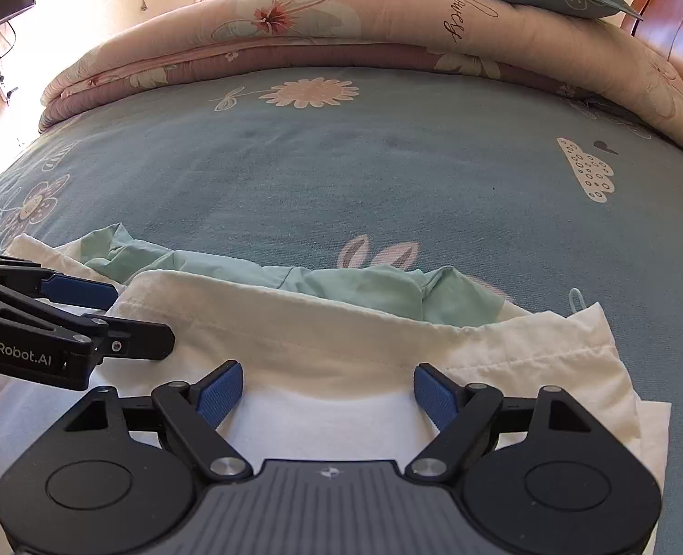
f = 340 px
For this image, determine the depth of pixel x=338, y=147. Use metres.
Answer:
It's about 0.329 m away.
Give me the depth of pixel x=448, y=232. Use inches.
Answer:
Pixel x=448, y=232 sits about 9.1 in away.
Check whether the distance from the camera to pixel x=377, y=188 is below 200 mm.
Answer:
No
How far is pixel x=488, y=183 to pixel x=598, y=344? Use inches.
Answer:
It comes to 7.6 in.
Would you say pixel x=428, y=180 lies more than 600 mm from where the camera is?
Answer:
No
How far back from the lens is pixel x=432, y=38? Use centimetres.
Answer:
It's 46.1 cm away.
